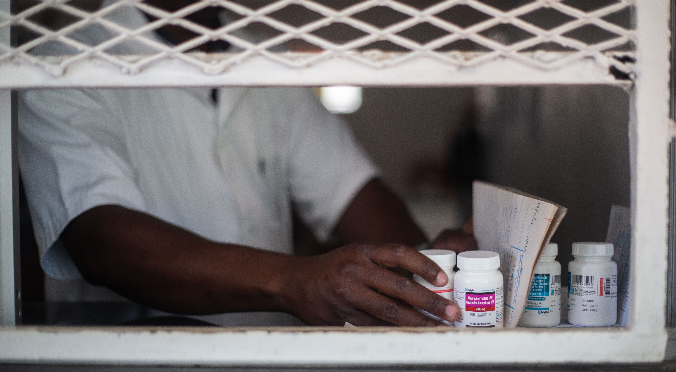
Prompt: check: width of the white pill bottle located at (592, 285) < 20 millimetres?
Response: no

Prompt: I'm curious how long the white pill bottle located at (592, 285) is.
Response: 90 millimetres

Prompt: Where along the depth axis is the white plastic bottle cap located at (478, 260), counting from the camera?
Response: 497 millimetres

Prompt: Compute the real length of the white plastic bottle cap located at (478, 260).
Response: 43 millimetres

